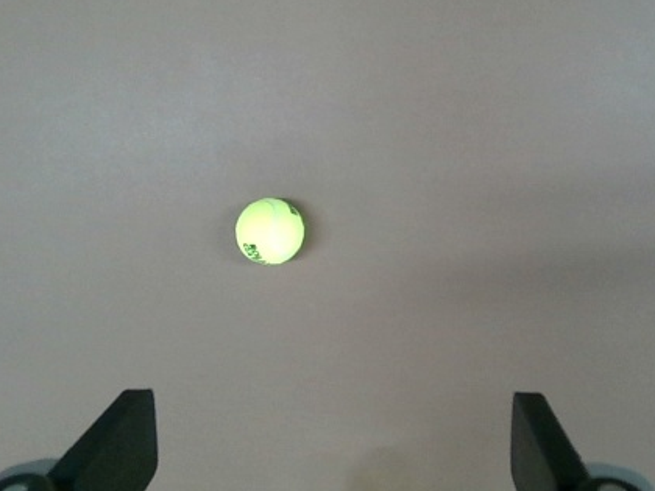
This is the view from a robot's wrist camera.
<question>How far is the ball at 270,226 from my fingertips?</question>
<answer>441 millimetres</answer>
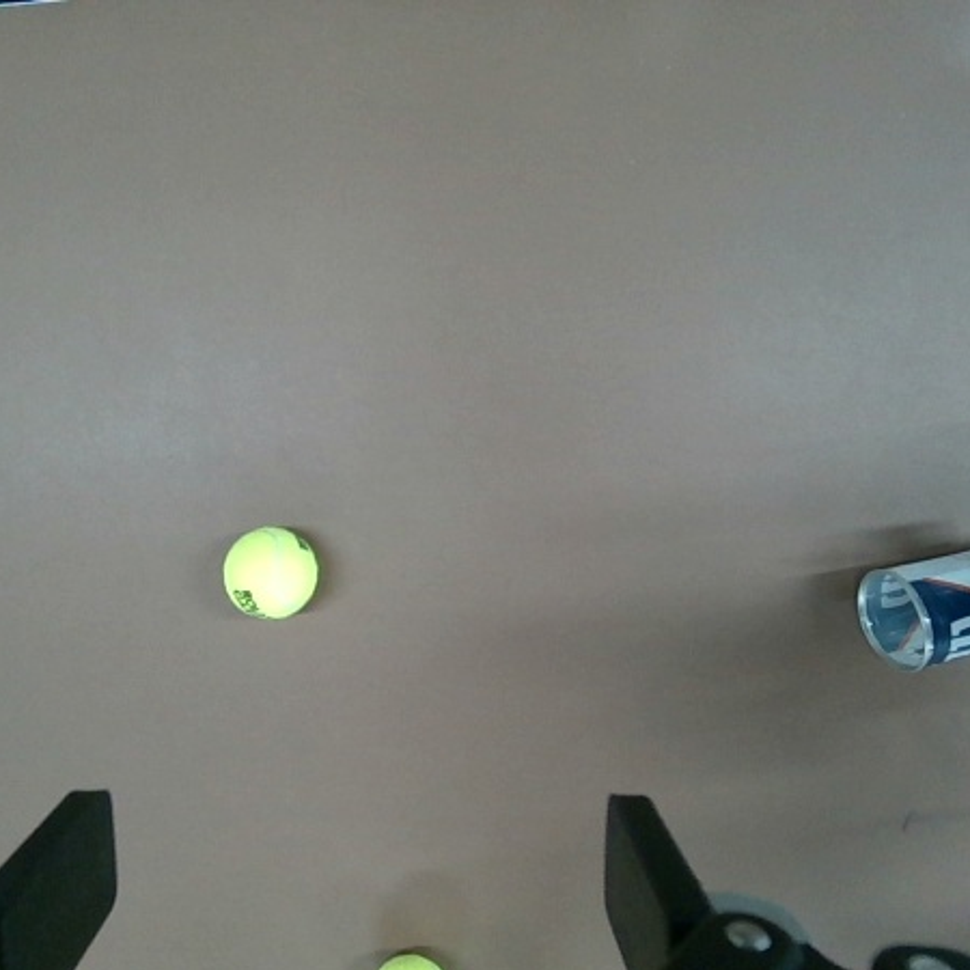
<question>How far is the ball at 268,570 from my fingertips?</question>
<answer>441 millimetres</answer>
